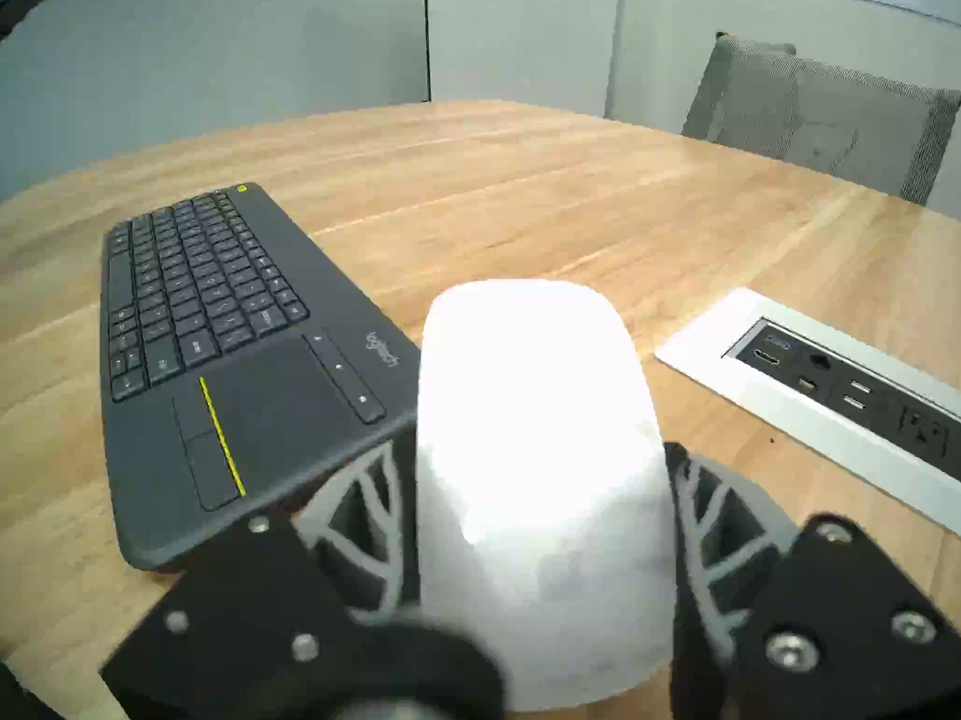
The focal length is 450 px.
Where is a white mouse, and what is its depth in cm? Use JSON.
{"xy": [542, 479], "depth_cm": 10.2}
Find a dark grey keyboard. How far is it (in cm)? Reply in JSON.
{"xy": [194, 290], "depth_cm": 24.7}
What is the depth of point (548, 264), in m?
0.34
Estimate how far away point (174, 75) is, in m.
1.41
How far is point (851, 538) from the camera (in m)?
0.07
